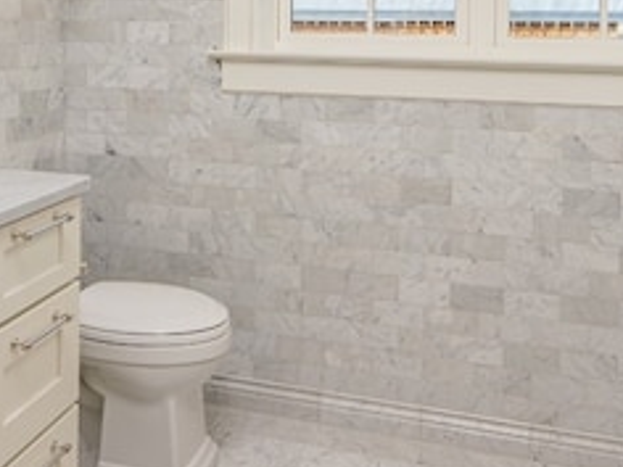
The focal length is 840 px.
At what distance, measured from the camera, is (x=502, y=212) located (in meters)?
2.56

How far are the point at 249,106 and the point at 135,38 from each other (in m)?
0.45

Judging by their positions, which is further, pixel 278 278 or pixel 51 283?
pixel 278 278

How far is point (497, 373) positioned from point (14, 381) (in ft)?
4.99

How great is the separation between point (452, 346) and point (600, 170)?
2.23ft

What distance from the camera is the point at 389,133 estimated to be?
2598mm

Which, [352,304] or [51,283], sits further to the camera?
[352,304]

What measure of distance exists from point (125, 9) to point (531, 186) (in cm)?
140

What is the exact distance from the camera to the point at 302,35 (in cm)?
278

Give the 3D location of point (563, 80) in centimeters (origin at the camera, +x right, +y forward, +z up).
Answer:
(72, 246, 44)

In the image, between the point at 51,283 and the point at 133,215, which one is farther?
the point at 133,215

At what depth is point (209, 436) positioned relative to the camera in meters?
2.66

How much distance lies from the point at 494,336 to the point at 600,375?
0.30m

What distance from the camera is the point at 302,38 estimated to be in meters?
2.77

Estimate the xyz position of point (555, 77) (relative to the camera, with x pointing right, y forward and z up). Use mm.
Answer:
(695, 2460, 453)

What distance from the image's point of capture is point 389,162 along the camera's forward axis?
8.57 ft

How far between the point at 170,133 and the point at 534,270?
1201mm

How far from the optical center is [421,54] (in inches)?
104

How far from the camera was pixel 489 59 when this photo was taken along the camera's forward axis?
250 cm

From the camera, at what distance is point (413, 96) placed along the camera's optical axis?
101 inches

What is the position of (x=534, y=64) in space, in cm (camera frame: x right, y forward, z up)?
(63, 244, 49)
